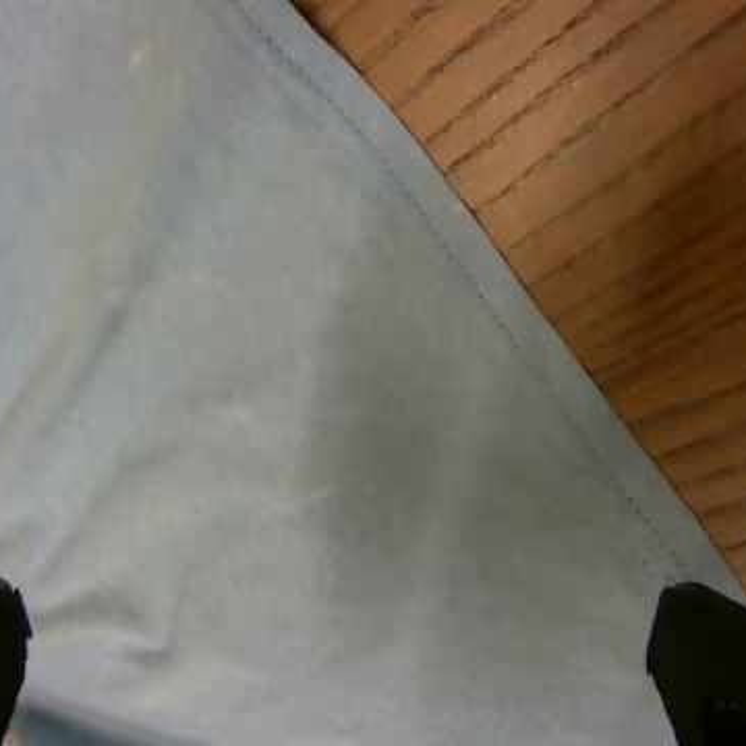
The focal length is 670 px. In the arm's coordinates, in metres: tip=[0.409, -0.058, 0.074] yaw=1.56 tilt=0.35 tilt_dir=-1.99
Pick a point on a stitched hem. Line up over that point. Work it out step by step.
Stitched hem: pixel (510, 334)
Spot straight below the gripper: (443, 420)
Error right in the image ≈ 0.015 m
Error up in the image ≈ 0.023 m
Image right, in the arm's axes = (cos(yaw), sin(yaw)) = (cos(1.56), sin(1.56)) = (0.011, 1.000)
Image up, in the arm's axes = (-sin(yaw), cos(yaw)) = (-1.000, 0.011)
Move = error right × image right + error up × image up = 0.015 × (0.011, 1.000) + 0.023 × (-1.000, 0.011) = (-0.023, 0.015) m
Target = tip + move = (0.409, -0.058) + (-0.023, 0.015) = (0.386, -0.043) m
Length of the move = √((-0.023)² + 0.015²) = 0.027 m
Already lined up (within 0.02 m)? 0.027 ≥ 0.02, so no
